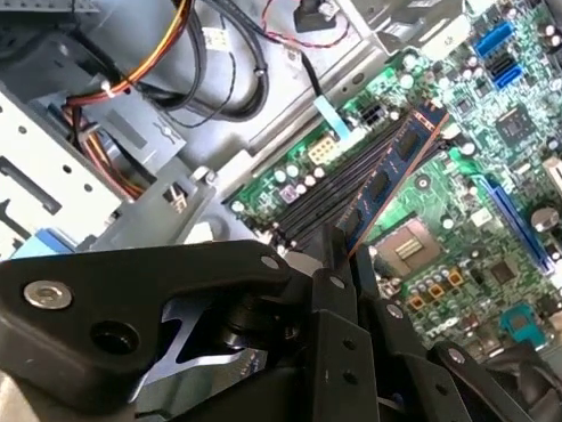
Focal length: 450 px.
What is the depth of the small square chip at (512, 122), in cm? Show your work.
Real span ≈ 2.2 cm
Edges: (506, 113), (524, 138)
Span in the image = √((524 − 506)² + (138 − 113)²) = 31 px
Depth = focal length × real span ÷ span in the image = 450 × 2.2 ÷ 31 = 31.9 cm
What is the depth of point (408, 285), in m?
0.374
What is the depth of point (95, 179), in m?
0.182
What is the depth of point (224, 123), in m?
0.326
